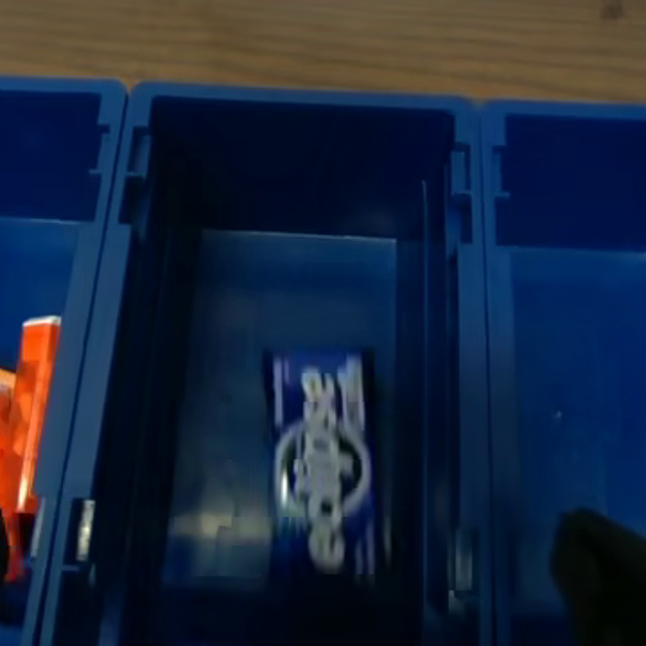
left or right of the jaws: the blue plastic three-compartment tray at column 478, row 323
right
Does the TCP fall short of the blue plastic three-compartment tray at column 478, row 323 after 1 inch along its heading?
yes
